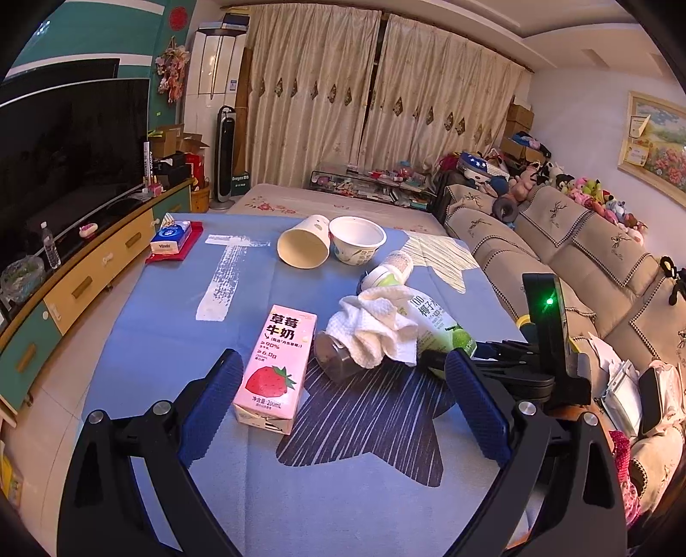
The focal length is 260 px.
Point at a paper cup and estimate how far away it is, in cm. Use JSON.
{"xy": [301, 246], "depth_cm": 39.3}
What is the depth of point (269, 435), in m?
0.196
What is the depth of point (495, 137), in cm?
227.9
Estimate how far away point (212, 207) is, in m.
2.195
